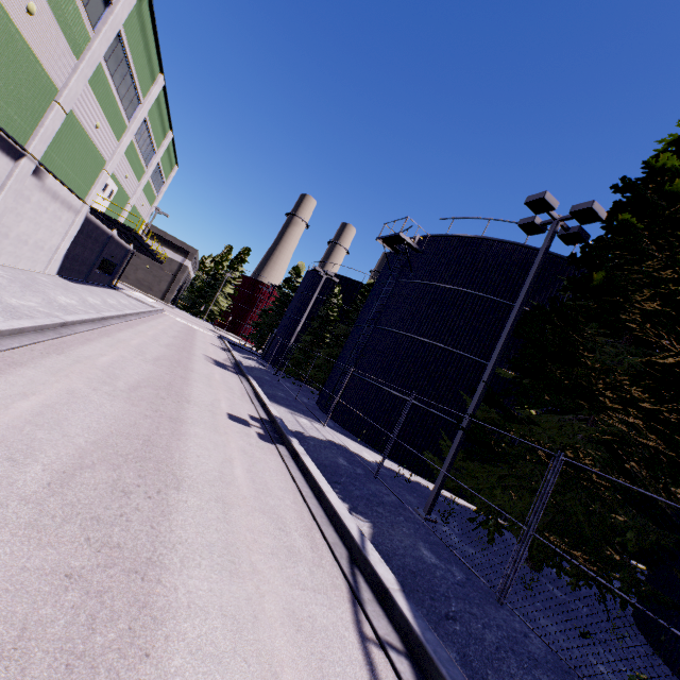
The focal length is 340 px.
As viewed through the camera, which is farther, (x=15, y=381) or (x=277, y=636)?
(x=15, y=381)

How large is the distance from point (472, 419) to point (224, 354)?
877 inches

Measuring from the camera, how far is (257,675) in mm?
3037

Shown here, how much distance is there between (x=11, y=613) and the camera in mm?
2582

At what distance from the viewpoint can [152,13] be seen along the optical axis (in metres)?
17.7

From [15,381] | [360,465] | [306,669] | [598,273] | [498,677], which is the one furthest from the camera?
[360,465]

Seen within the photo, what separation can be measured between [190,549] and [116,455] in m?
2.25

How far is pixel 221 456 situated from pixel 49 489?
353 cm

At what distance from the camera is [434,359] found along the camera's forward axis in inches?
664

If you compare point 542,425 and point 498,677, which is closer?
point 498,677

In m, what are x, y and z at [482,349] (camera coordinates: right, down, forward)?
(6.78, 0.43, 16.12)

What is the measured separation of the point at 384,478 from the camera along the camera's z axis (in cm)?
1191

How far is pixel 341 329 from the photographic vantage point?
1228 inches

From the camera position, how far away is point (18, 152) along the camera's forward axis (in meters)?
14.1

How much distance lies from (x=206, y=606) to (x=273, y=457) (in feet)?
17.8

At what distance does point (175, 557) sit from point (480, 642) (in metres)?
4.63

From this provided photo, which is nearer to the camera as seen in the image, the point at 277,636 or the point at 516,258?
the point at 277,636

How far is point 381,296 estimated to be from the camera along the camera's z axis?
21.3 m

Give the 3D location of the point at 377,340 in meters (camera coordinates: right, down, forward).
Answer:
(2.17, 0.03, 19.56)

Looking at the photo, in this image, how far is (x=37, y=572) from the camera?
299 centimetres

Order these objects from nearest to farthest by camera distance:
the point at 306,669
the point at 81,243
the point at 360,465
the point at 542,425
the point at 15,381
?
1. the point at 306,669
2. the point at 15,381
3. the point at 542,425
4. the point at 360,465
5. the point at 81,243

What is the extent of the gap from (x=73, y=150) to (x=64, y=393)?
58.0 ft

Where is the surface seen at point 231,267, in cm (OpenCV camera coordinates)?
(-2120, -1417, 6619)
